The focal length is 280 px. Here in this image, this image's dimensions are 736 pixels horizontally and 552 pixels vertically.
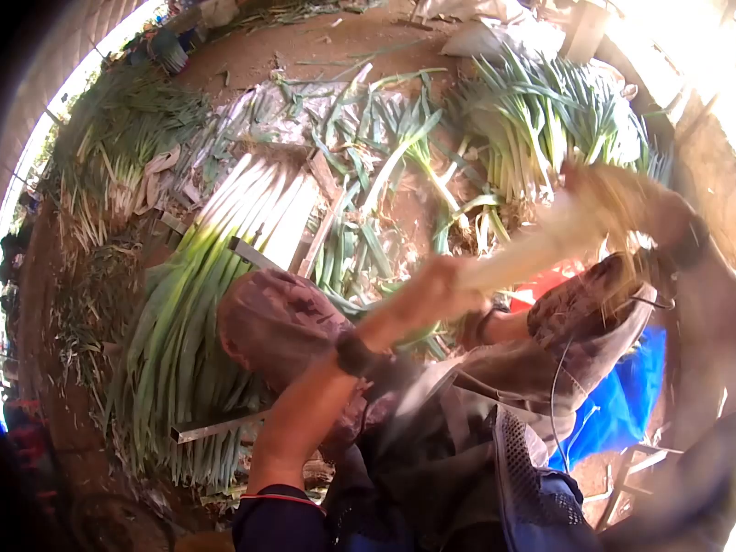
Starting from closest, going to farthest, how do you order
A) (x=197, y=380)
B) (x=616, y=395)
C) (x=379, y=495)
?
1. (x=379, y=495)
2. (x=197, y=380)
3. (x=616, y=395)

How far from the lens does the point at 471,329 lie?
763mm

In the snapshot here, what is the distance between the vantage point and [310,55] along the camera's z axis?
1.356m

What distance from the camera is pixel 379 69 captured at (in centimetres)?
121.0

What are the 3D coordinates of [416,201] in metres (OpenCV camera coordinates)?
(0.158, -0.252, 0.916)

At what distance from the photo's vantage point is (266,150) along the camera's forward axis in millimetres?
666

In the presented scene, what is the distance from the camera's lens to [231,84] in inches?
56.03

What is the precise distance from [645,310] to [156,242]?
1817 millimetres

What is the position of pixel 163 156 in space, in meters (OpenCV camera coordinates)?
(-1.187, -0.660, 1.181)

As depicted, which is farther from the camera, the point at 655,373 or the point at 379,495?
the point at 655,373

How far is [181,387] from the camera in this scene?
17.24 inches

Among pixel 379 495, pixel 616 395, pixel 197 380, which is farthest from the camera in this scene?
pixel 616 395

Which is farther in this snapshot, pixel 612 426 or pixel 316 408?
pixel 612 426

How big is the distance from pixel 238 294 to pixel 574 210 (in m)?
0.392

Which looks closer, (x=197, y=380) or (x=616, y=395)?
(x=197, y=380)

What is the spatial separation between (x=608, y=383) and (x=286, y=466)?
0.863m

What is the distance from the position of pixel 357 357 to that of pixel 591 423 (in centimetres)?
72.7

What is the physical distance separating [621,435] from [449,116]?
1.334 m

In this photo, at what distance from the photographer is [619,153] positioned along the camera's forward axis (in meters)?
0.581

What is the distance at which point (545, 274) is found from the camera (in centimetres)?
69.1

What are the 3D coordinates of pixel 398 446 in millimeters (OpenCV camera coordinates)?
(40, 264, 381)

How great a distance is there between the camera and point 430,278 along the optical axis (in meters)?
0.297

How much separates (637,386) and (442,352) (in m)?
0.652
